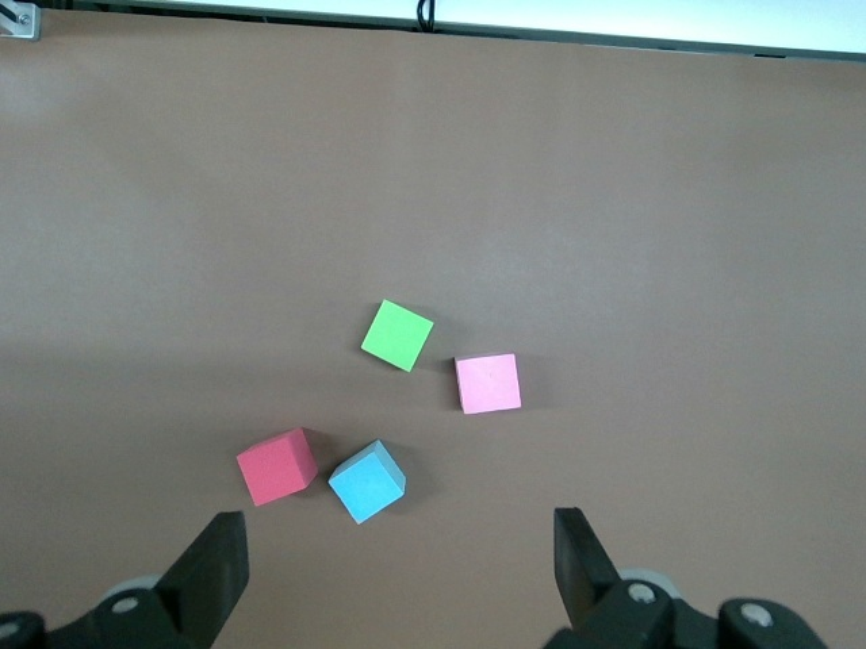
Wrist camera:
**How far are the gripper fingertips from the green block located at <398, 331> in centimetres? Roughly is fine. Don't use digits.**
forty-one centimetres

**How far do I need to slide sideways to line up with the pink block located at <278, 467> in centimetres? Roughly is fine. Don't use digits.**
left sixteen centimetres

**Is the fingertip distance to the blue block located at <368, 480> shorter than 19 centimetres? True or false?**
false

